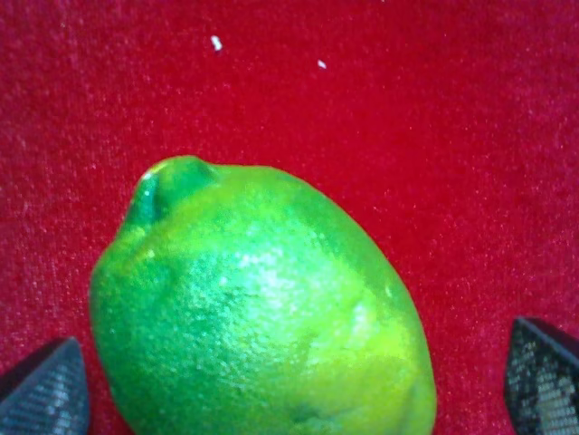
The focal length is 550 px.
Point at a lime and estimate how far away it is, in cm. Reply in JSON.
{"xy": [259, 304], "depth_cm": 9.1}
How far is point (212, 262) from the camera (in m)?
0.092
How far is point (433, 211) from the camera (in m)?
0.158
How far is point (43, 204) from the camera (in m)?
0.134
